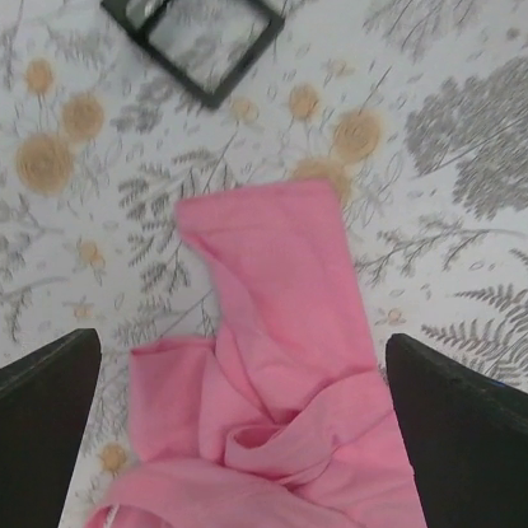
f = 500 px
- tcp to the garment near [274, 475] along the approach axis, how far
Report lengths in inches.
- Approx. 0.7 inches.
